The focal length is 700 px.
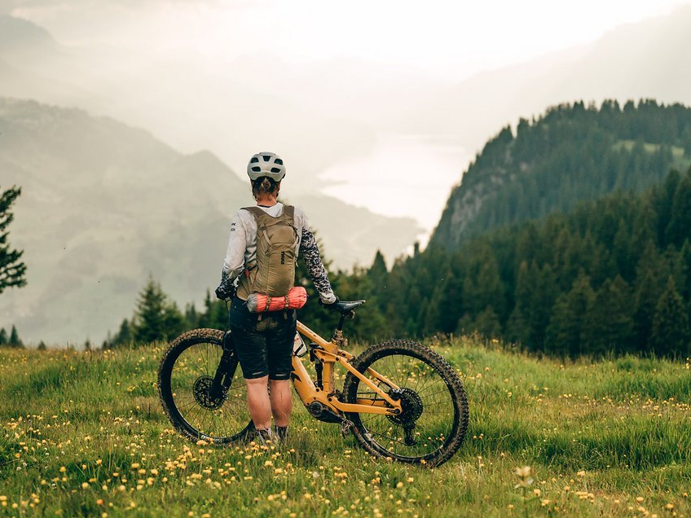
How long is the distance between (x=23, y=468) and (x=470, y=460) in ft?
13.8

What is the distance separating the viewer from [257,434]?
23.8 ft

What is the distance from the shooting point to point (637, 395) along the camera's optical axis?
10.1m

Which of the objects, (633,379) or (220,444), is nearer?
(220,444)

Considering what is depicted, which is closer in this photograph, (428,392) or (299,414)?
(428,392)

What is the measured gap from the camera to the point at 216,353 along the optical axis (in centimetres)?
810

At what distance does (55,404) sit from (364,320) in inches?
2098

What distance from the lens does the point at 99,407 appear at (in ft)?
29.5

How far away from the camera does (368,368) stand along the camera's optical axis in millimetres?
7227

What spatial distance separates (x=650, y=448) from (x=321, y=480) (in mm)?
3723

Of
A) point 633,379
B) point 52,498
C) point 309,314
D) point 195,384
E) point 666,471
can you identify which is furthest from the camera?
point 309,314

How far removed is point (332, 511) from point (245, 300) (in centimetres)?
246

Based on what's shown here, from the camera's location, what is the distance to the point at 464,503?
18.0 ft

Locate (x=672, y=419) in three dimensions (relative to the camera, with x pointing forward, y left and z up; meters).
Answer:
(8.10, -3.79, -1.87)

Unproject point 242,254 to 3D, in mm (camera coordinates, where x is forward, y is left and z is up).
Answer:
(6711, 995, 43)

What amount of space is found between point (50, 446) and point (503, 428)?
4807 mm

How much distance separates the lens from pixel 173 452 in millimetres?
6498

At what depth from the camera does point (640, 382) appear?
10.6m

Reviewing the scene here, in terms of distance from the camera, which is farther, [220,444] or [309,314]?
[309,314]

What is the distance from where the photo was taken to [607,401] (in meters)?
9.74

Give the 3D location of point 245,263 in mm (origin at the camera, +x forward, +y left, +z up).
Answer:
(6803, 977, -44)

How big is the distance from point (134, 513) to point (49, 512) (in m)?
0.65

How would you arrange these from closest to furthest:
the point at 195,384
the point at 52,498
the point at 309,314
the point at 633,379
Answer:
the point at 52,498
the point at 195,384
the point at 633,379
the point at 309,314
